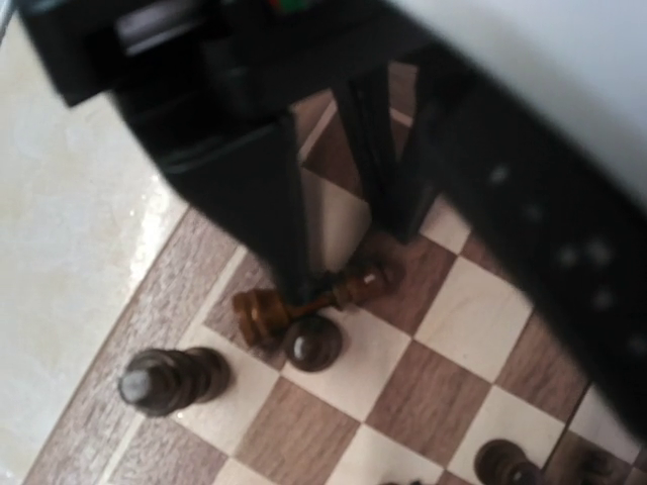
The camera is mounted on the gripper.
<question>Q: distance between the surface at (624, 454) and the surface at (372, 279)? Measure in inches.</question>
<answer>4.1 in</answer>
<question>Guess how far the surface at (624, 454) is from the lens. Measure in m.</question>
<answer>0.149 m</answer>
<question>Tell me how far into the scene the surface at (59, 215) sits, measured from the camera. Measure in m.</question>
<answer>0.195 m</answer>
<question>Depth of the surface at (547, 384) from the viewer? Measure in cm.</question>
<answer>15.4 cm</answer>
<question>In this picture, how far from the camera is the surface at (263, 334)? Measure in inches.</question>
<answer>5.8 in</answer>
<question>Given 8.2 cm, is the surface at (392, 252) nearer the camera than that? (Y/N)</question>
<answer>N</answer>
